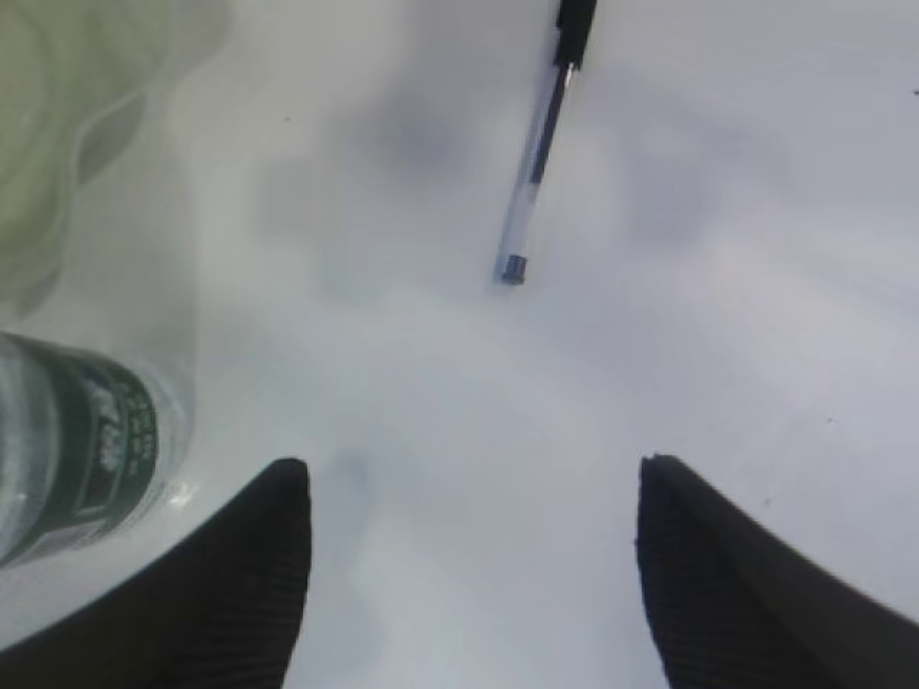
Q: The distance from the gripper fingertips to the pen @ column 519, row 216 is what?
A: 0.151 meters away.
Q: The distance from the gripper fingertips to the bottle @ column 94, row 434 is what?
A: 0.109 meters away.
